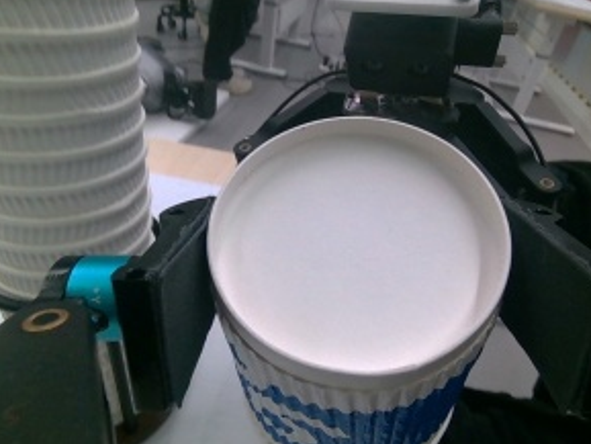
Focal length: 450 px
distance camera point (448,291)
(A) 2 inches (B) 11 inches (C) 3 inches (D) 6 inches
(C)
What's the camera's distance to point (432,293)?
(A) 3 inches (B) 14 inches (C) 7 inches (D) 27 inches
(A)
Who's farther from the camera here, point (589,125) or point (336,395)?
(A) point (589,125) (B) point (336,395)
(A)
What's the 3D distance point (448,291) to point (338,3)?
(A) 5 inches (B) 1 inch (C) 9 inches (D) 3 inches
(A)
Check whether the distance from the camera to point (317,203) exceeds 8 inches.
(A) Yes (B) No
(B)
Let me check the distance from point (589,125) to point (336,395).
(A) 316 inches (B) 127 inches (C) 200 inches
(B)
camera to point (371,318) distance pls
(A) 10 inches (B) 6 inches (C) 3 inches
(C)
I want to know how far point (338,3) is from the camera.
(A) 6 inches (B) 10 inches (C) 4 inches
(A)
